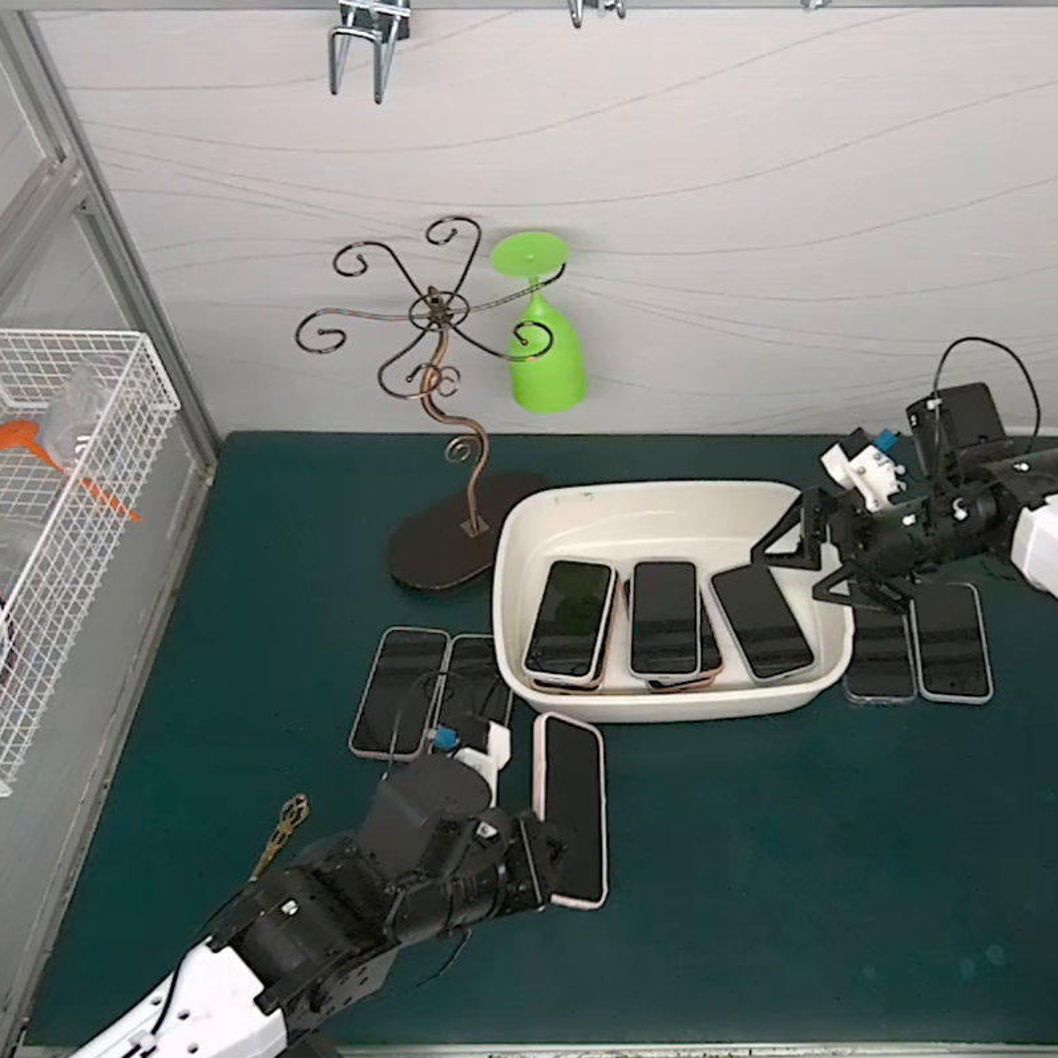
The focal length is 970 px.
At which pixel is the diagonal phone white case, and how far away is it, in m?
(952, 657), 1.023 m
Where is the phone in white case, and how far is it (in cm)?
(868, 677), 101.2 cm
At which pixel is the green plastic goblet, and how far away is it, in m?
(549, 366), 1.012 m
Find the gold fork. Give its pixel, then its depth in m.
(298, 811), 0.928 m
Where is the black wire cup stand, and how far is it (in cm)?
(447, 307), 91.6 cm
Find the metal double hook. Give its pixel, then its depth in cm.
(367, 3), 79.9 cm
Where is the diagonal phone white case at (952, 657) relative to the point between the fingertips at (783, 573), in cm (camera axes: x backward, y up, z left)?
-15.0, -9.4, -20.0
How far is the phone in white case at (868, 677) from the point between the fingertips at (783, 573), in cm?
21.0
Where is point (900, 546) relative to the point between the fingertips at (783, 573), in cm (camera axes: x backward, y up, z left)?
10.4, 2.5, -7.7
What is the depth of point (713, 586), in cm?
108.9
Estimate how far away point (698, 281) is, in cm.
109.7
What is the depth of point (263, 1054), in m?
0.525
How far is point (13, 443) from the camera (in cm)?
79.2
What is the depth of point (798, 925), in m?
0.859
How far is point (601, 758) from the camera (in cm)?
84.6
